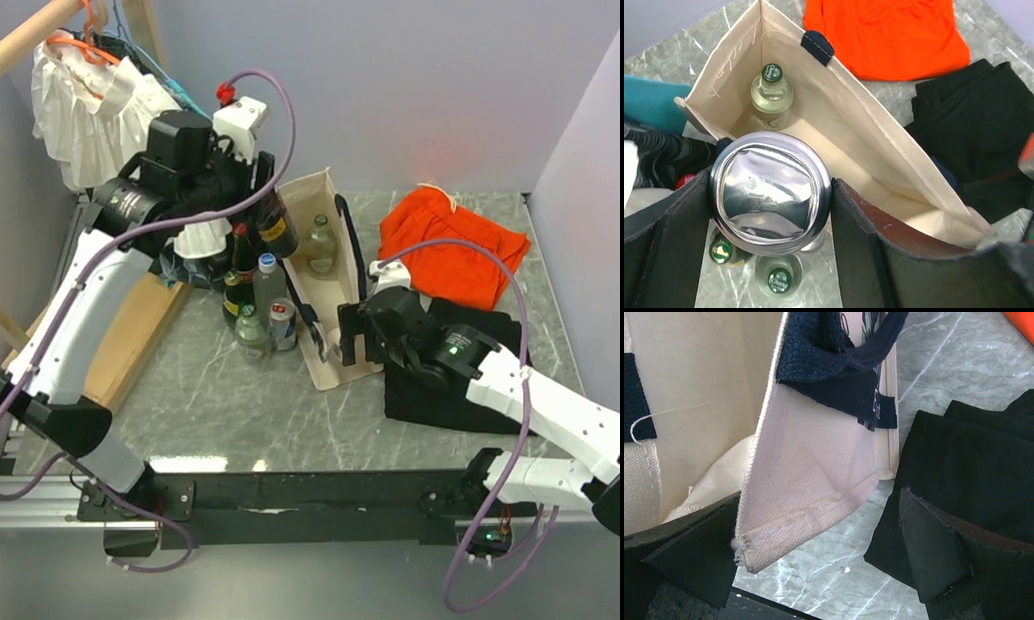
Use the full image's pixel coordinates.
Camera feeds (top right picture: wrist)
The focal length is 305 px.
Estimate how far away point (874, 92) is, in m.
0.579
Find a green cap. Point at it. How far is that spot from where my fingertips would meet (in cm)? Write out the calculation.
Where the fingertips would meet: pixel (772, 183), depth: about 14.9 cm
Green cap: pixel (772, 73), depth: about 39.1 cm
Ahead = object depth - fingertip depth = 39.1 - 14.9 = 24.2 cm
Right of the fingertips: about -1.0 cm
Down from the fingertips: about -11.2 cm
Distance = sqrt(ahead^2 + right^2 + down^2) = sqrt(24.2^2 + (-1.0)^2 + (-11.2)^2) = 26.7 cm
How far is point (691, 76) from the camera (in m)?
0.567
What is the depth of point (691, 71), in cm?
56.9
